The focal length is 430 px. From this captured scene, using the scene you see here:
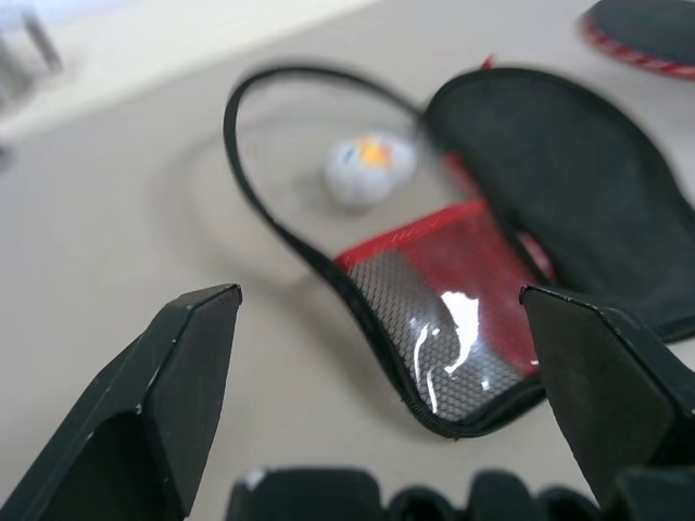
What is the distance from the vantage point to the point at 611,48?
0.409 metres

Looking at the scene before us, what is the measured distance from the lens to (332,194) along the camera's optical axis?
11.03 inches

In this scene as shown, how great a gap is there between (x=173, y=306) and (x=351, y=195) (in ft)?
0.657

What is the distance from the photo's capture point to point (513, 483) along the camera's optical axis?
58 millimetres

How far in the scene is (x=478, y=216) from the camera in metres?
0.272

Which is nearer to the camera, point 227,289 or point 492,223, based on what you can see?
point 227,289

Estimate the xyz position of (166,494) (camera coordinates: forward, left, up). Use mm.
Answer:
(65, 28, -36)

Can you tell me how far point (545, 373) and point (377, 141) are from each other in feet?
0.684

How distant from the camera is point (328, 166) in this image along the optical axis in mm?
272

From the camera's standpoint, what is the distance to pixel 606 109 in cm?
34.3

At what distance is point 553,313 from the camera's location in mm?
91

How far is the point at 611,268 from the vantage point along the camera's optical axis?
0.258m

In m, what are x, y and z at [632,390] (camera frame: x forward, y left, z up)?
(0.066, -0.045, -0.020)

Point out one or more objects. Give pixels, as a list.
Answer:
- mesh pocket (439, 310)

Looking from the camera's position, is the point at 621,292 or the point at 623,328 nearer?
the point at 623,328

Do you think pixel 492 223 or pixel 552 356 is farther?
pixel 492 223
